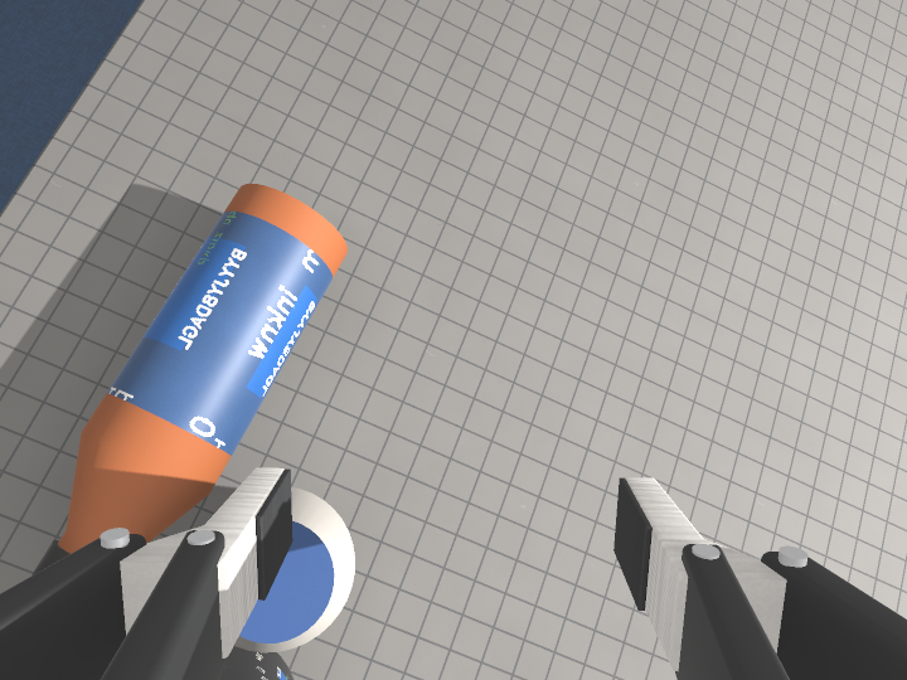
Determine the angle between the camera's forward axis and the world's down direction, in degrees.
19
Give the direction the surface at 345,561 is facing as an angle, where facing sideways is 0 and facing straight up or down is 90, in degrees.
22
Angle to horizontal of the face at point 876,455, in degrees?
0
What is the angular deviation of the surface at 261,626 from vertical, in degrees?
90
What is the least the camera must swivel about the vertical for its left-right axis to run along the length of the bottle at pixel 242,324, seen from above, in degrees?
64
